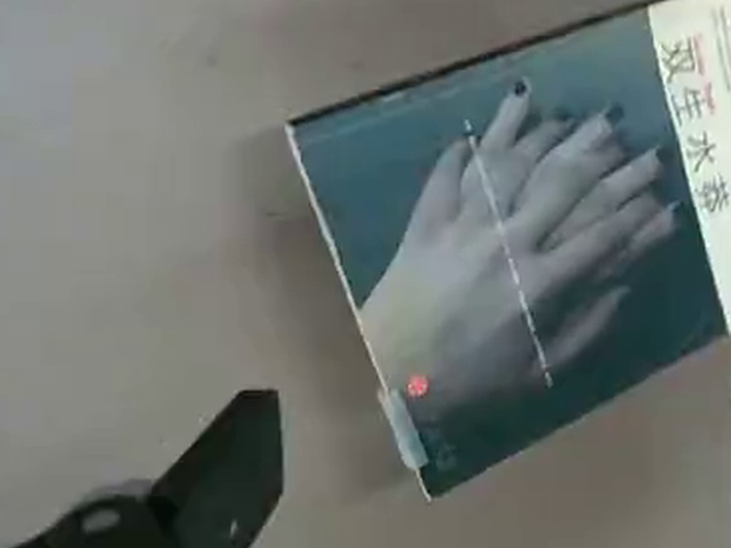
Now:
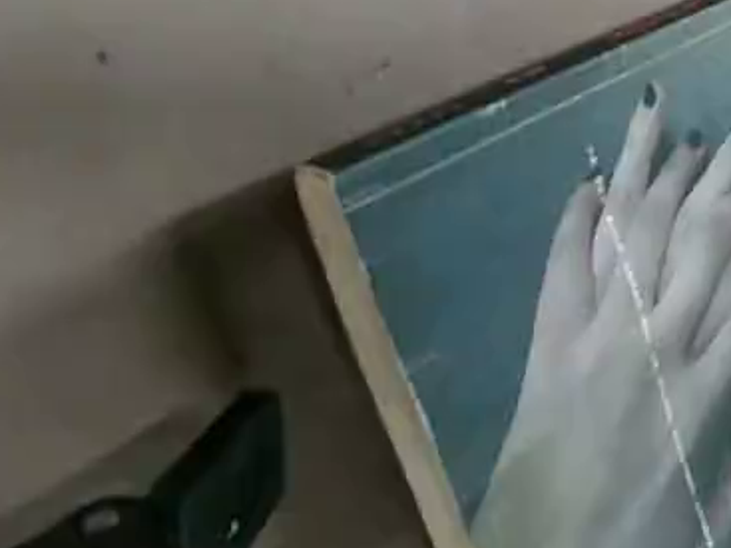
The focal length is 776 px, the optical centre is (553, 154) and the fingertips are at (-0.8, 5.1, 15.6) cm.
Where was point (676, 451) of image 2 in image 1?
[519, 304]
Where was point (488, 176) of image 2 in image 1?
[391, 132]
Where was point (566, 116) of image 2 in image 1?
[449, 100]
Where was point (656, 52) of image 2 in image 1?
[530, 60]
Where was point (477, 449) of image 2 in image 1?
[369, 271]
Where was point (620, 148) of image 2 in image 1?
[491, 119]
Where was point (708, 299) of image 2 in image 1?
[561, 217]
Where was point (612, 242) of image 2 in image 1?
[478, 174]
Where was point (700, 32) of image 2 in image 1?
[575, 45]
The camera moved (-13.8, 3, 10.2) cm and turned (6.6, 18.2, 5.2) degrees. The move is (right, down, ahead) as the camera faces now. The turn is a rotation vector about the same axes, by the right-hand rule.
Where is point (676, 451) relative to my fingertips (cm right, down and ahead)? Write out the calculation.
Match in image 1: (519, 304)
Lens distortion: small
With the camera's turn undone = (519, 304) rotated by (-6.6, -18.2, -5.2) degrees = (275, 428)
Parallax in x = 275 - 676 = -401 px
Pixels from centre = 275 - 553 = -278 px
Depth = (focal length · move right - pixels from centre · move ahead) / parallax = (776 · (-13.8) - (-278) · 10.2) / (-401) = (-10708.8 - (-2835.6)) / (-401) = -7873.2 / (-401) = 19.6 cm
Right of the camera = (x - centre x) · depth / focal length = (676 - 553) · 19.6 / 776 = 3.1 cm
Down from the camera = (y - centre y) · depth / focal length = (451 - 154) · 19.6 / 776 = 7.5 cm
From the fingertips = (right, down, depth) - fingertips = (3.1, 7.5, 19.6) - (-0.8, 5.1, 15.6) = (3.9, 2.4, 4.0) cm
Would the fingertips close on that exact spot? no
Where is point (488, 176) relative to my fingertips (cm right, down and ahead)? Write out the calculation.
Match in image 1: (391, 132)
Lens distortion: small
With the camera's turn undone = (391, 132) rotated by (-6.6, -18.2, -5.2) degrees = (106, 254)
Parallax in x = 106 - 488 = -382 px
Pixels from centre = 106 - 553 = -447 px
Depth = (focal length · move right - pixels from centre · move ahead) / parallax = (776 · (-13.8) - (-447) · 10.2) / (-382) = (-10708.8 - (-4559.4)) / (-382) = -6149.4 / (-382) = 16.1 cm
Right of the camera = (x - centre x) · depth / focal length = (488 - 553) · 16.1 / 776 = -1.3 cm
Down from the camera = (y - centre y) · depth / focal length = (176 - 154) · 16.1 / 776 = 0.5 cm
From the fingertips = (right, down, depth) - fingertips = (-1.3, 0.5, 16.1) - (-0.8, 5.1, 15.6) = (-0.5, -4.6, 0.5) cm
Would the fingertips close on that exact spot? no
